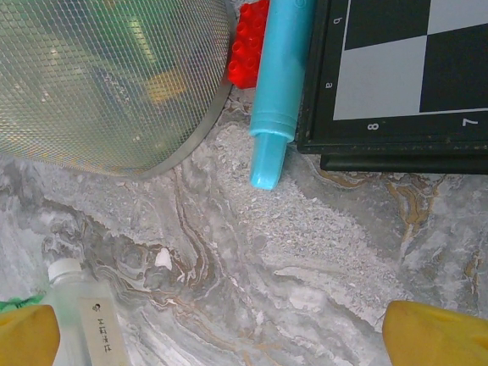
- If this shot were displayed mirrored, like a selfie preview, is the white-capped bottle seen at x=91, y=365 on the left or right of the red block seen at x=244, y=64?
- right
- If the red block seen at x=244, y=64 and the white-capped bottle seen at x=91, y=365 were both pushed rightward across the camera's view, which of the red block seen at x=244, y=64 or the white-capped bottle seen at x=91, y=365 would be in the lead?
- the red block
